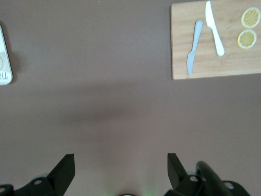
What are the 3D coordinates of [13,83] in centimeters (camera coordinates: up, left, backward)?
(5.7, 43.2, -57.1)

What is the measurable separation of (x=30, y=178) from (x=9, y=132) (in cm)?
21.8

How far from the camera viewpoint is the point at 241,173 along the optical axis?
637 millimetres

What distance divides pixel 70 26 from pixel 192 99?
1.616 feet

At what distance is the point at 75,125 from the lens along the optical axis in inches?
23.79

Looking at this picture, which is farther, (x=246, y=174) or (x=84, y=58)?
(x=246, y=174)

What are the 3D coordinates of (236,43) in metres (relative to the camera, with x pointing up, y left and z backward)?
(0.184, -0.348, -0.516)

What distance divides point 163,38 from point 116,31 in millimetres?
158

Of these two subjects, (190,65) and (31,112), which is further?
(31,112)

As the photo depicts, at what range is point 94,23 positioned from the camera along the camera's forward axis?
0.519 metres

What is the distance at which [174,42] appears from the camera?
0.520 m

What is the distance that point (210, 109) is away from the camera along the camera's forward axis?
57.8 centimetres

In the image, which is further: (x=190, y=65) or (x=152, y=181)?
(x=152, y=181)

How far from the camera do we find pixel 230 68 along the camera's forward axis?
0.535 metres

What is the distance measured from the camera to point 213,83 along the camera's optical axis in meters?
0.555

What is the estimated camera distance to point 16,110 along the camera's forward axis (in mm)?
596

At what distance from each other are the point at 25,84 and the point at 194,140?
66.8cm

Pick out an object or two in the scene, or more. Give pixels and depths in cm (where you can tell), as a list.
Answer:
- board (216, 65): 53.3 cm
- tray (4, 61)
